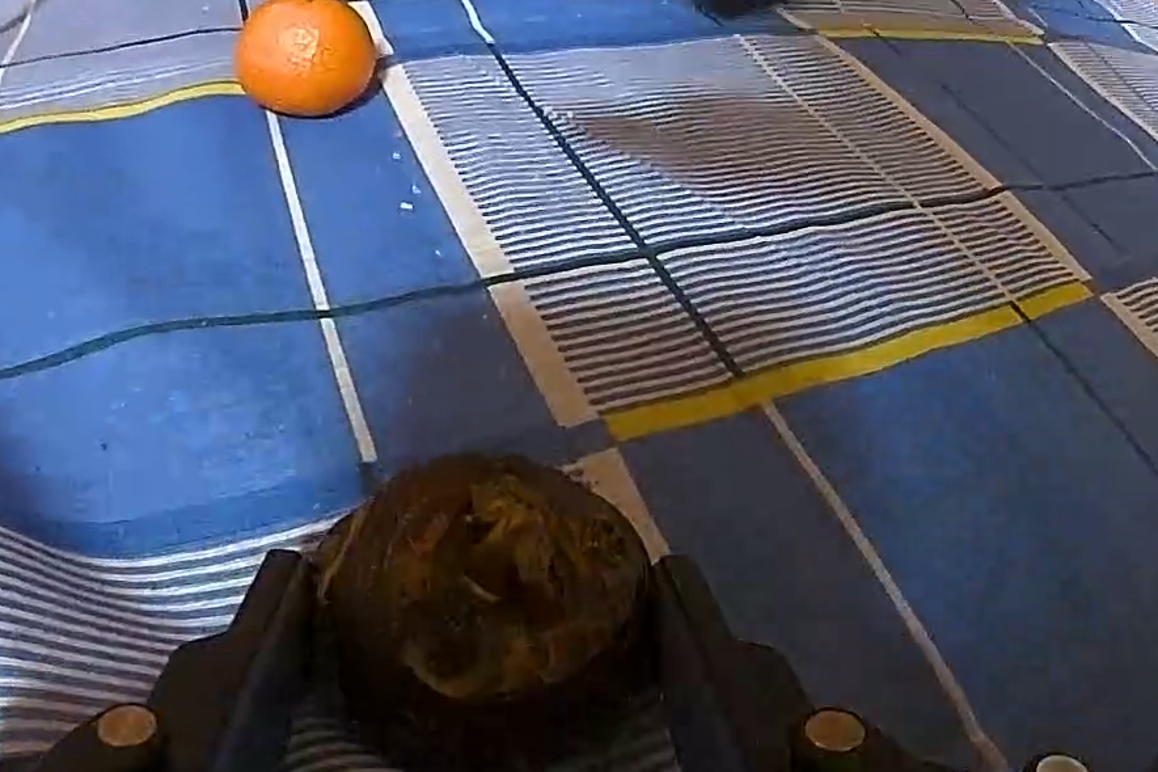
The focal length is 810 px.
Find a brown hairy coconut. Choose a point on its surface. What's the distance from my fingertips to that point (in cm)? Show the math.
Where the fingertips would meet: at (475, 570), depth: about 13.1 cm
Brown hairy coconut: at (480, 597), depth: about 9.9 cm
Ahead = object depth - fingertip depth = 9.9 - 13.1 = -3.2 cm
Right of the fingertips: about 0.1 cm
Down from the fingertips: about -0.5 cm
Straight-line distance = sqrt(ahead^2 + right^2 + down^2) = sqrt((-3.2)^2 + 0.1^2 + (-0.5)^2) = 3.2 cm
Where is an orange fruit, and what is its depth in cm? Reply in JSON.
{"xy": [304, 47], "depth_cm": 20.8}
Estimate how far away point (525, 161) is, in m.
0.210
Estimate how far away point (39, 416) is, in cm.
14.2
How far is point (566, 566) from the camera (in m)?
0.102
